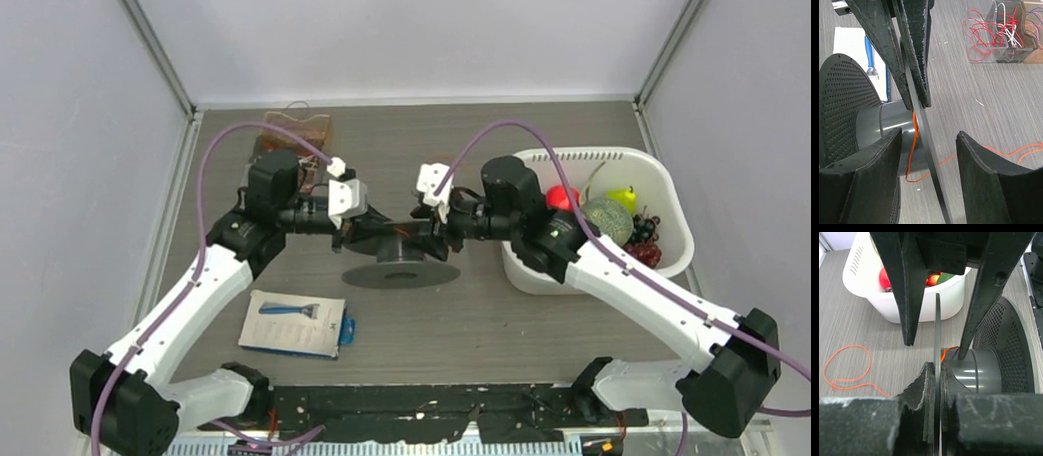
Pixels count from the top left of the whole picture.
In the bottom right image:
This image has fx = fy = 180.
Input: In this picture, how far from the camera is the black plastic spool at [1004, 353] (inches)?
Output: Approximately 6.6 inches.
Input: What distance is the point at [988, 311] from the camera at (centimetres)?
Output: I'd say 13.0 centimetres.
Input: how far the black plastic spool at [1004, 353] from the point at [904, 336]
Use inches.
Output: About 3.7 inches, straight-line.
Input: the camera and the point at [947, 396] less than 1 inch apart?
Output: No
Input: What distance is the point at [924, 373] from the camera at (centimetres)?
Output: Roughly 11.9 centimetres.
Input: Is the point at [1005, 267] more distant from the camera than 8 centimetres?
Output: Yes
